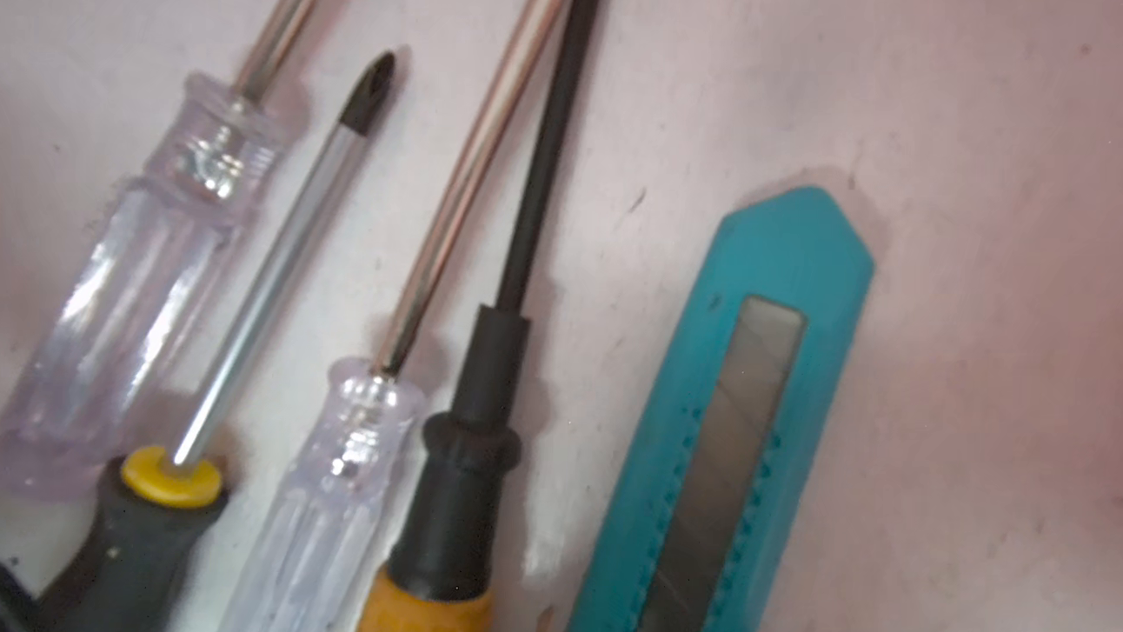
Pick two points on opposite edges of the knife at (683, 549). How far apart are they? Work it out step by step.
Physical size ≈ 2.8 cm
Edges: (603, 521), (771, 581)
Size in the image = sqrt((771 - 603)^2 + (581 - 521)^2) = 178 px
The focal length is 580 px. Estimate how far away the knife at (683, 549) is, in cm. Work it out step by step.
Distance from the camera = focal length * physical size / size in the image = 580 * 2.8 / 178 = 9.1 cm
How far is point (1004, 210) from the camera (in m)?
0.090
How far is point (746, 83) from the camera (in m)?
0.092
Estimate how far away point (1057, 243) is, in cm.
9.0
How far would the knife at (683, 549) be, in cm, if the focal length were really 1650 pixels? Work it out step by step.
Distance from the camera = focal length * physical size / size in the image = 1650 * 2.8 / 178 = 26.0 cm
